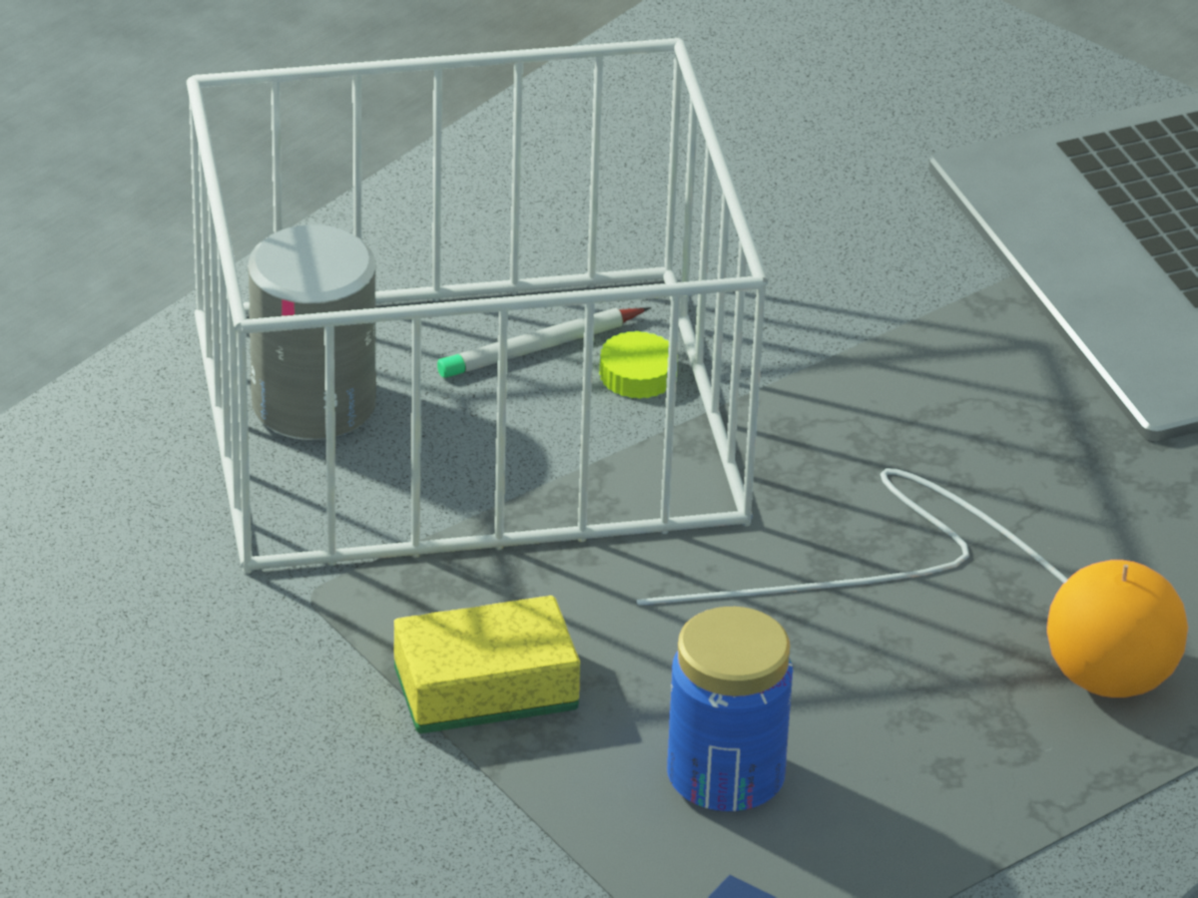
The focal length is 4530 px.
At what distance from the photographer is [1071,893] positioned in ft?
7.870

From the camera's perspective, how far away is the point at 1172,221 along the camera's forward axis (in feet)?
9.351

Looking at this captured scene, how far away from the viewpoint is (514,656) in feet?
8.128

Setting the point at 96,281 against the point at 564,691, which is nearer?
the point at 564,691

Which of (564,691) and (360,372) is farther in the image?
(360,372)

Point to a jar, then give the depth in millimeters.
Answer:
(730, 709), 2384 millimeters

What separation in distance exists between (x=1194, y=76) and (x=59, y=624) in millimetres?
1896

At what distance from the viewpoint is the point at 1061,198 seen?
9.409ft

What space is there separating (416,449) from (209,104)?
5.257ft

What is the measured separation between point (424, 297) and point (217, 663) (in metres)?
0.350

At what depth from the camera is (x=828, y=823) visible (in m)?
2.433

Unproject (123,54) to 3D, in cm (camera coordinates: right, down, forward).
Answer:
(-43.7, -36.2, 415.4)

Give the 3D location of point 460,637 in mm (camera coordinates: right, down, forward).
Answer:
(-76, 103, 2488)

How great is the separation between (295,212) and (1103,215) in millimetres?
1262

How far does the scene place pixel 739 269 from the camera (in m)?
2.568

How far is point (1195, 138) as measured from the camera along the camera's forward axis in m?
2.922

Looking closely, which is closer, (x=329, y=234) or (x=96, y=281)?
(x=329, y=234)

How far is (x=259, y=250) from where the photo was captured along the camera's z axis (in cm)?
263.5

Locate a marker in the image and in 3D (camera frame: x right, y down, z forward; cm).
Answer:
(535, 341), at (-3.8, -6.5, 274.0)
